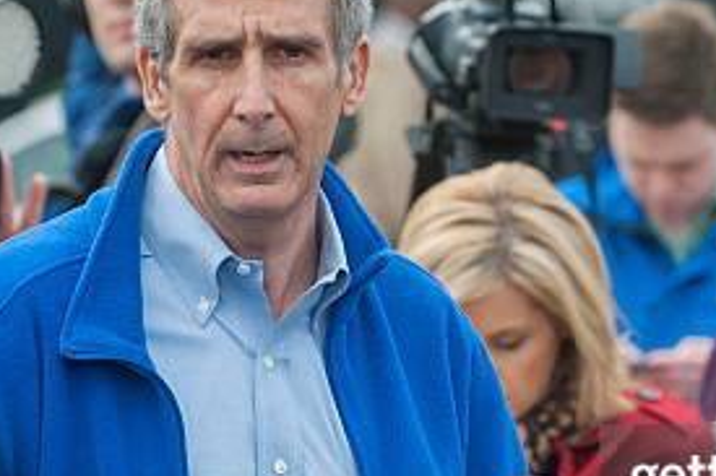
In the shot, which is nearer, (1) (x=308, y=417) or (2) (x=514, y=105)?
(1) (x=308, y=417)

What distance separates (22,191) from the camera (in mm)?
13948

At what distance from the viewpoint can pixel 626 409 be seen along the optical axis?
28.1 feet

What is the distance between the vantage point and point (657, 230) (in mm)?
12001

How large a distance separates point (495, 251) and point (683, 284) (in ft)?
10.3

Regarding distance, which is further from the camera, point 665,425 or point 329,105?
point 665,425

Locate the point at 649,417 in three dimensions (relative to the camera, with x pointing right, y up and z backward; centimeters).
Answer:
(42, -26, -849)

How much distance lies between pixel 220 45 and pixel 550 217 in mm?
2927

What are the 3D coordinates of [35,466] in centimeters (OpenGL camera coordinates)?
(-32, -23, -582)

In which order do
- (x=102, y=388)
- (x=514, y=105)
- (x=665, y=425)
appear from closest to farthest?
1. (x=102, y=388)
2. (x=665, y=425)
3. (x=514, y=105)

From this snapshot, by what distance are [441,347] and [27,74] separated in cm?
278

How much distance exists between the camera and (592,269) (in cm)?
903

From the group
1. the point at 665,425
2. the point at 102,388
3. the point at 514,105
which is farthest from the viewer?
the point at 514,105

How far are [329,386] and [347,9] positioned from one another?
0.42 meters

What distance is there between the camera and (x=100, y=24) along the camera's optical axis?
10891 millimetres

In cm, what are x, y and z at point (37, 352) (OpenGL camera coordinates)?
(-32, -11, -587)

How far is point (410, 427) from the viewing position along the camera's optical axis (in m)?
6.18

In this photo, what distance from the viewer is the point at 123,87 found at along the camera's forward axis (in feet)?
35.6

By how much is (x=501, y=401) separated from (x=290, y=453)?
671mm

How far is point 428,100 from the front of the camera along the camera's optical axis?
11.1 meters

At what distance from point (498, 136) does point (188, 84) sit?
15.1 feet

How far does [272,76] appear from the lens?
6.18 m

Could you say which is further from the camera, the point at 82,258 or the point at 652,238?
the point at 652,238
